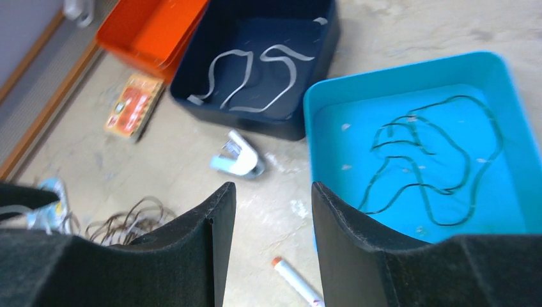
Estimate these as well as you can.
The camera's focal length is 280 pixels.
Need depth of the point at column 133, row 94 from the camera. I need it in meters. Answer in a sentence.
The point at column 133, row 94 sits 0.450 m from the camera.
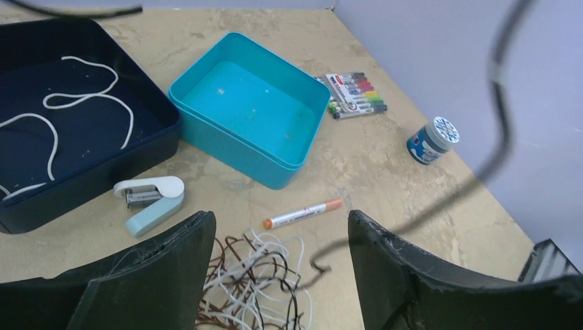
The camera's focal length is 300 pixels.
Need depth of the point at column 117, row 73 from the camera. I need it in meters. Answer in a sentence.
The point at column 117, row 73 sits 0.381 m from the camera.
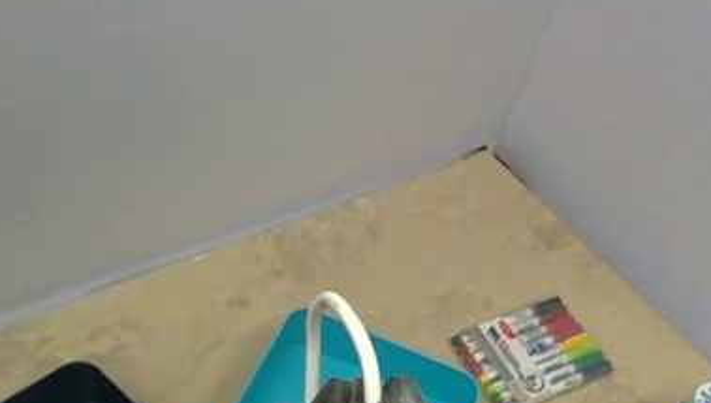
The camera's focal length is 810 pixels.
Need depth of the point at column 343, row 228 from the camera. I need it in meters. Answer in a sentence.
The point at column 343, row 228 sits 0.885 m from the camera.
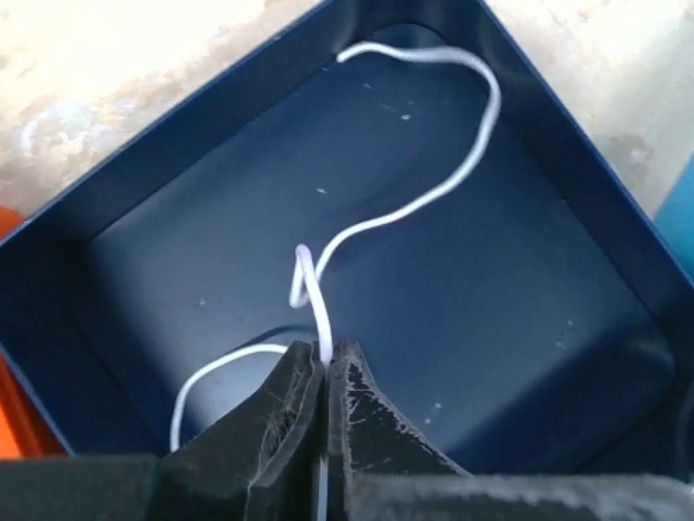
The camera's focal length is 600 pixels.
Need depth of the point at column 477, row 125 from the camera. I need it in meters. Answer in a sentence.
The point at column 477, row 125 sits 0.233 m from the camera.
